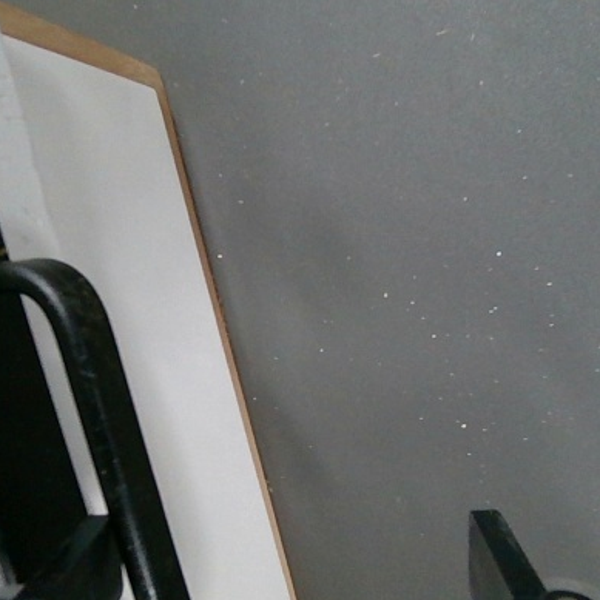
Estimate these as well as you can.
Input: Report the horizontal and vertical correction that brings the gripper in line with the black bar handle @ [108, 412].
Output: 4.4 centimeters left / 4.3 centimeters up.
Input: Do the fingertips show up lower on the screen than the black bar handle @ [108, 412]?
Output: Yes.
